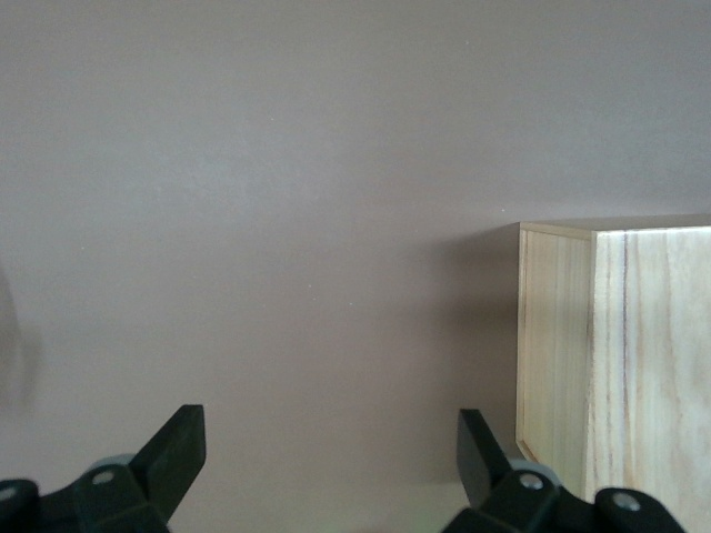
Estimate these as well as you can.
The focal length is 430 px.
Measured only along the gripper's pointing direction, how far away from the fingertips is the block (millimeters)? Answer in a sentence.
Only counting the approach direction, the block is forward of the fingertip plane by 266 millimetres.
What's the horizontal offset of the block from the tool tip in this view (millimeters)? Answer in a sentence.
I need to move sideways to line up with the block, and the move is 271 millimetres right.
